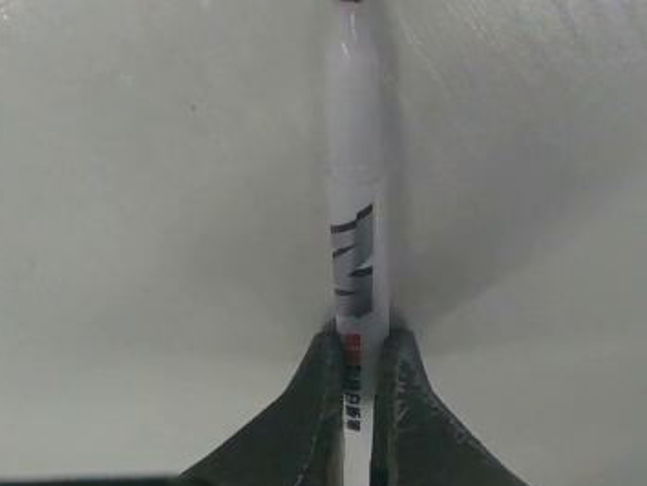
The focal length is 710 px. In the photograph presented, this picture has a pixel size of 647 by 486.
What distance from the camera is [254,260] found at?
13.7 cm

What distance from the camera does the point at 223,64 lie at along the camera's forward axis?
4.40 inches

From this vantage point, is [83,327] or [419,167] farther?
[83,327]

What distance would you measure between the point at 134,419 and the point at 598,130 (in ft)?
0.391

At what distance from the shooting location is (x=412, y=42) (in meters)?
0.108

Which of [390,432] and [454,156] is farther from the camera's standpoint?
[454,156]

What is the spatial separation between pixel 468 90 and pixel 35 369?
0.108 m

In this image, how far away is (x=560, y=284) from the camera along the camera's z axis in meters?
0.138

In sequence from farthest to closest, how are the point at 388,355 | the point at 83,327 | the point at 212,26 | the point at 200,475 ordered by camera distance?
the point at 83,327 → the point at 388,355 → the point at 212,26 → the point at 200,475

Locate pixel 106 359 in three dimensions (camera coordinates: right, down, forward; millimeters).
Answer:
(-45, 24, 156)

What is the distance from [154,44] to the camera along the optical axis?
4.34 inches

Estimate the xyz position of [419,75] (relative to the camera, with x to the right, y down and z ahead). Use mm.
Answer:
(15, -26, 111)

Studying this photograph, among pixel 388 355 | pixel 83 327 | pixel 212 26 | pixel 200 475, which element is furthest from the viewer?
pixel 83 327

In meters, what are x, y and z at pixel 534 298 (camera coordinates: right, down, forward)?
(0.043, 0.011, 0.141)

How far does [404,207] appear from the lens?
0.127m

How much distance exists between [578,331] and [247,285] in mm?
69

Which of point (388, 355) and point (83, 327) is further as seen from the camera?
point (83, 327)

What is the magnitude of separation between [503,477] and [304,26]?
2.73 inches

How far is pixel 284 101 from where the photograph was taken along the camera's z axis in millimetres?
115

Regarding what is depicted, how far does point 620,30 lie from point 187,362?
0.107m

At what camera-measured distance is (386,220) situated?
12.9cm

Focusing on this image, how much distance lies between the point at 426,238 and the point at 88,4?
0.223ft

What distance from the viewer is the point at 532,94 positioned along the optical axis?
4.40 inches
